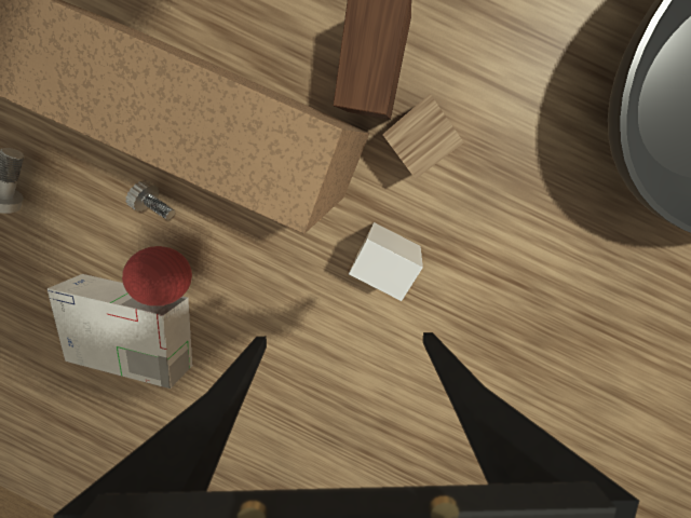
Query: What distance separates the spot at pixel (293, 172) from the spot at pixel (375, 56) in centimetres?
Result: 9
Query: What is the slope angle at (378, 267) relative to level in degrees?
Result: 0
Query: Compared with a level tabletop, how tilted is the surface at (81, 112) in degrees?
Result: 0
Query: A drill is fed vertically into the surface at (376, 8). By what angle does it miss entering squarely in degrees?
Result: 0
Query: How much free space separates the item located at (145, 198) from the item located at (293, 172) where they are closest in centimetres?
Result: 6
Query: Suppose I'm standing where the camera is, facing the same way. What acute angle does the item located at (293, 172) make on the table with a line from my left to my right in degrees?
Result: 22
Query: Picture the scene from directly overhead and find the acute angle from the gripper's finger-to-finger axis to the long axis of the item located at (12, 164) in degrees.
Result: 50
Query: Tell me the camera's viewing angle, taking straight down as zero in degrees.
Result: 23
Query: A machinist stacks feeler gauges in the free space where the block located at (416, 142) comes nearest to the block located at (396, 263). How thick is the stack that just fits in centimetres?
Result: 5
